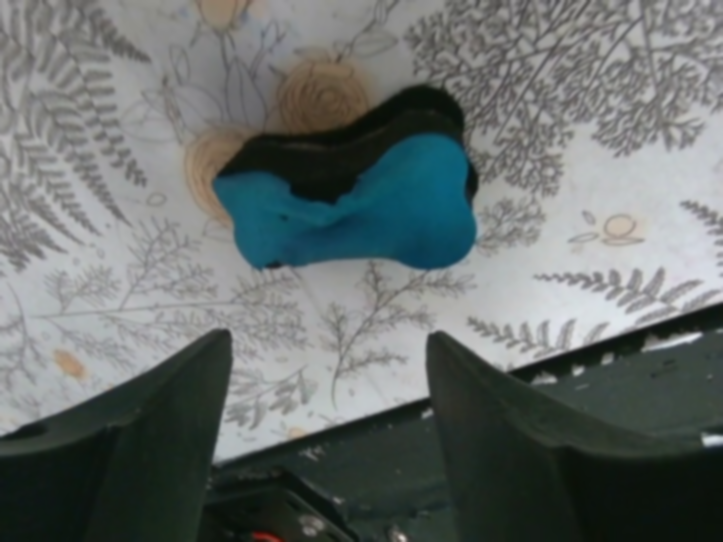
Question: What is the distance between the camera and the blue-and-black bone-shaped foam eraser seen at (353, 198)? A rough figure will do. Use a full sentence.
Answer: From where the picture was taken, the blue-and-black bone-shaped foam eraser seen at (353, 198) is about 12 cm away.

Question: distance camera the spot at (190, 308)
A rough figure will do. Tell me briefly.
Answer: The depth of the spot at (190, 308) is 20 cm.

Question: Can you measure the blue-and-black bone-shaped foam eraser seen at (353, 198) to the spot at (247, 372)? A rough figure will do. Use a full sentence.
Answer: The distance separating the blue-and-black bone-shaped foam eraser seen at (353, 198) and the spot at (247, 372) is roughly 13 cm.

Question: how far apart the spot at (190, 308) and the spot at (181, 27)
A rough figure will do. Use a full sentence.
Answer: The vector from the spot at (190, 308) to the spot at (181, 27) has a length of 11 cm.

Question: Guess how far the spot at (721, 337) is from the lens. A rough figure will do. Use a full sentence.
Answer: The distance between the lens and the spot at (721, 337) is 15 cm.

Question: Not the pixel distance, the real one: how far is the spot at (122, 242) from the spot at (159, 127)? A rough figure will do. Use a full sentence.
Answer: Taking depth into account, the spot at (122, 242) and the spot at (159, 127) are 6 cm apart.

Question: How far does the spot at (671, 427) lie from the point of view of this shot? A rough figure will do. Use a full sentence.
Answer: Along the camera's viewing axis, the spot at (671, 427) is 17 cm out.

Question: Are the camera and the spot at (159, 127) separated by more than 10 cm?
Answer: Yes.

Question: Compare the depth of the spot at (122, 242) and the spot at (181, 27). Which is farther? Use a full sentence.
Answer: Comparing how far the spot at (122, 242) and the spot at (181, 27) are from the camera, the farther is the spot at (122, 242).

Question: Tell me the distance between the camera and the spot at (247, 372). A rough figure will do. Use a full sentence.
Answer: Looking through the camera, the spot at (247, 372) is about 22 cm away.

